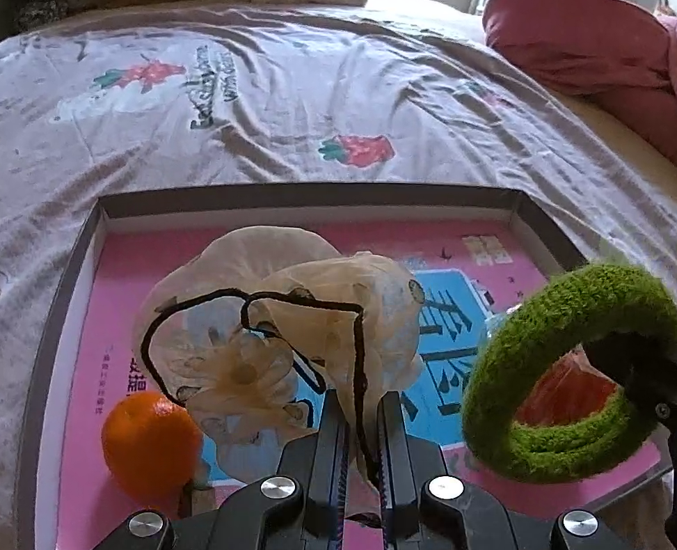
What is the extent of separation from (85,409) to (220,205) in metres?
0.149

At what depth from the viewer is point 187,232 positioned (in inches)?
10.24

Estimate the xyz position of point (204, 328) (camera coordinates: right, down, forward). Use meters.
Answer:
(-0.039, 0.015, 0.121)

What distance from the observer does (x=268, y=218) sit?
273mm

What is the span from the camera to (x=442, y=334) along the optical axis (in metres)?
0.225

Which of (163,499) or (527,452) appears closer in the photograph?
(527,452)

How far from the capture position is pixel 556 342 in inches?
3.71

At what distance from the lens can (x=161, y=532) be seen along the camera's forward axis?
0.206 ft

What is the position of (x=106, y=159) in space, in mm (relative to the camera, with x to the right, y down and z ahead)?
(-189, -94, 304)

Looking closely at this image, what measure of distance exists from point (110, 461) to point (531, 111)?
1.996 feet

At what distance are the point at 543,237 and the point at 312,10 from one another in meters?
0.866

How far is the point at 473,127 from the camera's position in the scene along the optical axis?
0.450 m

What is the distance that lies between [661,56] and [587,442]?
0.862m

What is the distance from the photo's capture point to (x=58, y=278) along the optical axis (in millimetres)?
219

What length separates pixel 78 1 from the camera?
2.658ft

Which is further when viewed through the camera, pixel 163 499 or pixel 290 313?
pixel 163 499

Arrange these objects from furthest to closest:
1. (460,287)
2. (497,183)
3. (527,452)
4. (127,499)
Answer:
(497,183)
(460,287)
(127,499)
(527,452)

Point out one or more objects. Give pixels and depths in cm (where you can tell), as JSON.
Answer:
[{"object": "lilac strawberry-print bedsheet", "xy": [247, 94], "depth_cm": 42.2}, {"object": "thin black cord", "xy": [275, 331]}]
